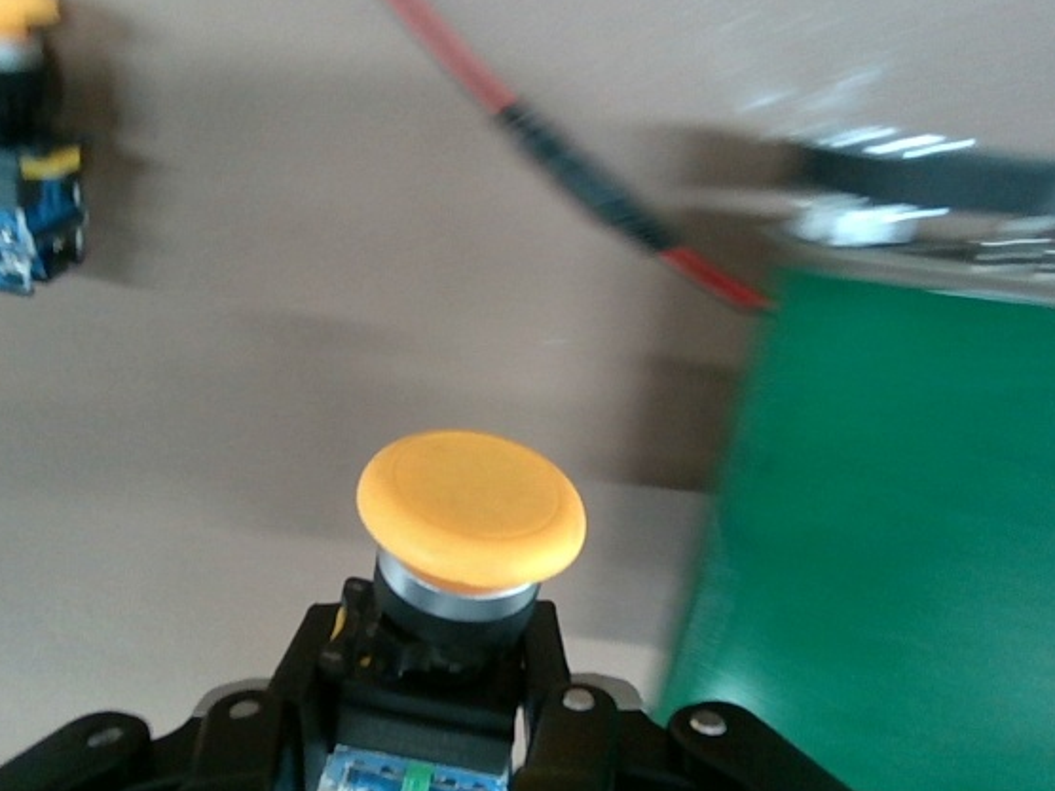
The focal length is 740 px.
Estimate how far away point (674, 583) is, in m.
0.264
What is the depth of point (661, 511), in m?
0.251
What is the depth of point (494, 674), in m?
0.133
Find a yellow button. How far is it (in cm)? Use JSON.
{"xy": [475, 509], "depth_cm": 12.2}
